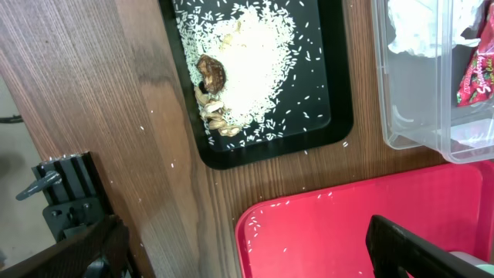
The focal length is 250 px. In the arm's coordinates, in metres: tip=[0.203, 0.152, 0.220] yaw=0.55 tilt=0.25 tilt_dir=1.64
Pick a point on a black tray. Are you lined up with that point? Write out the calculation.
Black tray: at (328, 128)
Spot straight below the gripper: (225, 123)
Error right in the image ~ 0.139 m
Error up in the image ~ -0.008 m
Image right, in the arm's axes = (cos(yaw), sin(yaw)) = (cos(0.55), sin(0.55)) = (0.853, 0.523)
Image up, in the arm's axes = (-sin(yaw), cos(yaw)) = (-0.523, 0.853)
Move = error right * image right + error up * image up = 0.139 * (0.853, 0.523) + (-0.008) * (-0.523, 0.853) = (0.123, 0.066) m
New position = tip + move = (0.203, 0.152) + (0.123, 0.066) = (0.326, 0.218) m
Length of the move = sqrt(0.123**2 + 0.066**2) = 0.140 m
Lined up (within 0.02 m)? 0.140 >= 0.02, so no
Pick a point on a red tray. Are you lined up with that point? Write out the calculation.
Red tray: at (301, 232)
Spot straight below the gripper: (225, 123)
Error right in the image ~ 0.114 m
Error up in the image ~ -0.168 m
Image right, in the arm's axes = (cos(yaw), sin(yaw)) = (cos(0.55), sin(0.55)) = (0.853, 0.523)
Image up, in the arm's axes = (-sin(yaw), cos(yaw)) = (-0.523, 0.853)
Move = error right * image right + error up * image up = 0.114 * (0.853, 0.523) + (-0.168) * (-0.523, 0.853) = (0.185, -0.084) m
New position = tip + move = (0.203, 0.152) + (0.185, -0.084) = (0.388, 0.068) m
Length of the move = sqrt(0.185**2 + (-0.084)**2) = 0.203 m
Lined up (within 0.02 m)? 0.203 >= 0.02, so no
